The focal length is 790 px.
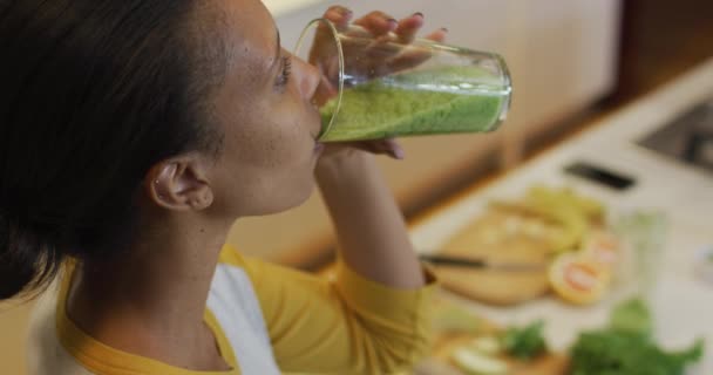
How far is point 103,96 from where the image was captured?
541mm

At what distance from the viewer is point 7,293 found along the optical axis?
0.66 m

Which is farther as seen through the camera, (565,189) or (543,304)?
(565,189)

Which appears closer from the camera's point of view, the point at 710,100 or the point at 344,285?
the point at 344,285

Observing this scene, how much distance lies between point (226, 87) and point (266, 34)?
0.19 ft

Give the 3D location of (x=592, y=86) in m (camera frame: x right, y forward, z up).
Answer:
(0.69, 2.31, 0.30)

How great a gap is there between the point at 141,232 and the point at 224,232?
0.08 m

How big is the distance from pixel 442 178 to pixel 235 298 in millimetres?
1109

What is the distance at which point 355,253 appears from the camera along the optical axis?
0.95m

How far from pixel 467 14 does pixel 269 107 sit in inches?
46.2

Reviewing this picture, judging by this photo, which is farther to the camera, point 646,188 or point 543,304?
point 646,188

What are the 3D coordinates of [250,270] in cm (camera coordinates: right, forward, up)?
(-12, 90, -9)

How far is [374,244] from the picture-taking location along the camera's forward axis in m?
0.94

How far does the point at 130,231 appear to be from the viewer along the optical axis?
0.63 meters

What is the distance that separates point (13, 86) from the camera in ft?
1.78

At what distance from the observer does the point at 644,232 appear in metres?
1.22

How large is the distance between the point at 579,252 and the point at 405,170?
547mm

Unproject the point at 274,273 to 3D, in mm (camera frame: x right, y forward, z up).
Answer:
(-96, 925, -101)

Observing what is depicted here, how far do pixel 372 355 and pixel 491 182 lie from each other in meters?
0.71

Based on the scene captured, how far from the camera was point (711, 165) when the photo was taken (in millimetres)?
1543

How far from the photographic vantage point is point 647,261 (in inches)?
48.5

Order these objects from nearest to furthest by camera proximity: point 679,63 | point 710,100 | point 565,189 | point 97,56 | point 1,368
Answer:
point 97,56 → point 1,368 → point 565,189 → point 710,100 → point 679,63

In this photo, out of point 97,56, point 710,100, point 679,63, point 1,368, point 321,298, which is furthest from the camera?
point 679,63
